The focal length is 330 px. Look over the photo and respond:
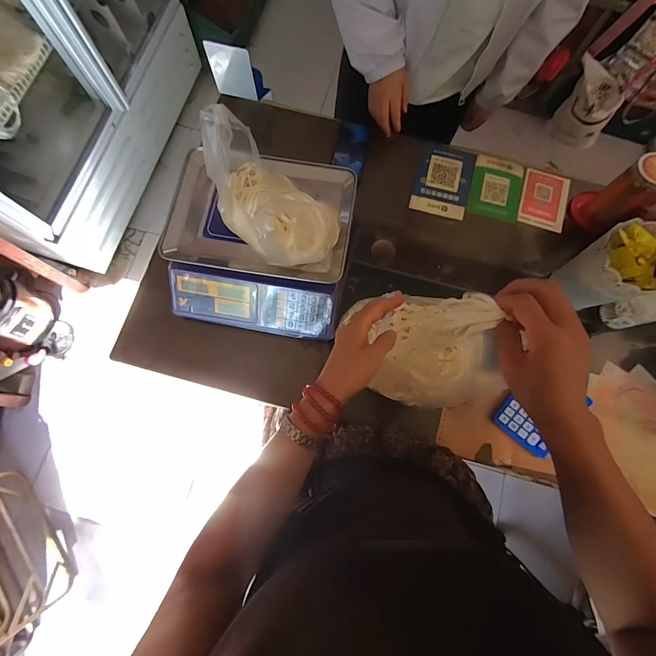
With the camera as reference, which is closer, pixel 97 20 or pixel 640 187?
pixel 640 187

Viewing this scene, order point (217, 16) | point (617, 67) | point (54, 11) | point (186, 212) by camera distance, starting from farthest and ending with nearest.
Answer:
point (217, 16) → point (617, 67) → point (54, 11) → point (186, 212)

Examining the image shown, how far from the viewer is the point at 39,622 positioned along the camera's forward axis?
1205mm

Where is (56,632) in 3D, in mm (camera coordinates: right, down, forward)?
(-1011, 1131, 1235)

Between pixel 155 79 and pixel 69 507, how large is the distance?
1.796 m

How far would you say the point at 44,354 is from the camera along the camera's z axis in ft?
4.563

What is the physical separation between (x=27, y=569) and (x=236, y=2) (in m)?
2.541

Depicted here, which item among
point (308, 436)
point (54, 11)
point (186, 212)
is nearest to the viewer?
point (308, 436)

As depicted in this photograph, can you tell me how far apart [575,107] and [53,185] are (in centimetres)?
224.3

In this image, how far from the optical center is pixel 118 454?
1.545 m

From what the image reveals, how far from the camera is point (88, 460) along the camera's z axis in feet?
4.776

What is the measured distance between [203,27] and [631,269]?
210.0 cm

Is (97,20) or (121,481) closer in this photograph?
(97,20)

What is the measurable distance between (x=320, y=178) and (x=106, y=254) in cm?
124.3

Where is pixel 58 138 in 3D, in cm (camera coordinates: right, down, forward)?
(-93.6, -65.8, 115.4)

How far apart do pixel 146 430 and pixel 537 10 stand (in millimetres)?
1999

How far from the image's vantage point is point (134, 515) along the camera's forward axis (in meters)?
1.485

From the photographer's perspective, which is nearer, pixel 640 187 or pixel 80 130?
pixel 640 187

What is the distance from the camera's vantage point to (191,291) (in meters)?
0.643

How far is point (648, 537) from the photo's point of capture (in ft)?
0.944

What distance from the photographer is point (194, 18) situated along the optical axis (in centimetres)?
162.1

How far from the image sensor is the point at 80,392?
145.9 centimetres

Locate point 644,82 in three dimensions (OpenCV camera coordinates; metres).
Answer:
(1.445, -1.123, 1.517)
